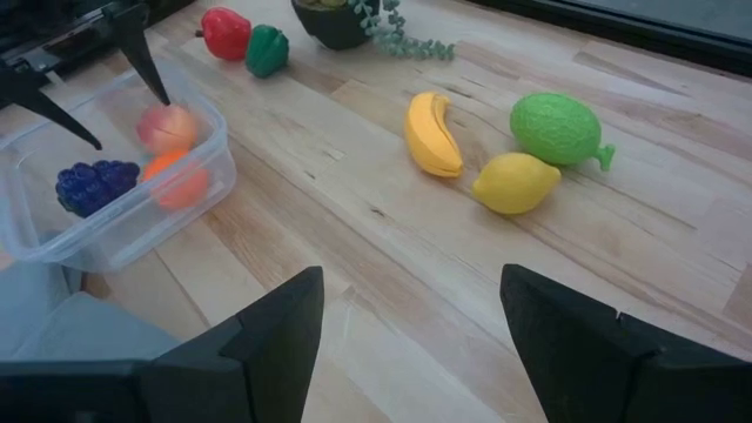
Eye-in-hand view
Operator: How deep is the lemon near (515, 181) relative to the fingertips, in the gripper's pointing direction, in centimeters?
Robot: ~15.6 centimetres
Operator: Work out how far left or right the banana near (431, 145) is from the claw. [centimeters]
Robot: 3.1 centimetres to the right
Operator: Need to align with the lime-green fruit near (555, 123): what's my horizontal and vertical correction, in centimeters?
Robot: 11.8 centimetres to the right, 2.0 centimetres up
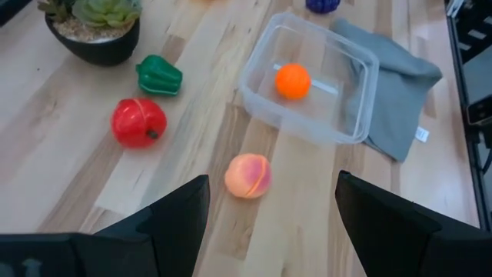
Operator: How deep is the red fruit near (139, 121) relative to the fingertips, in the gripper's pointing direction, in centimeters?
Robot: ~15.9 centimetres
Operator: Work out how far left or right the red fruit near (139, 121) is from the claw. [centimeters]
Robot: 12.7 centimetres to the left
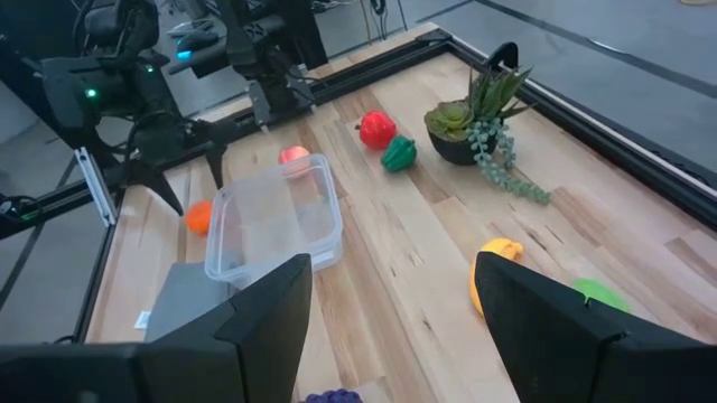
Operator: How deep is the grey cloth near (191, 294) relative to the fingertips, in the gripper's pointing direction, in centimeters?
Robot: ~29.7 centimetres
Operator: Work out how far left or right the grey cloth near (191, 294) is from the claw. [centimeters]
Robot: 22.9 centimetres to the left
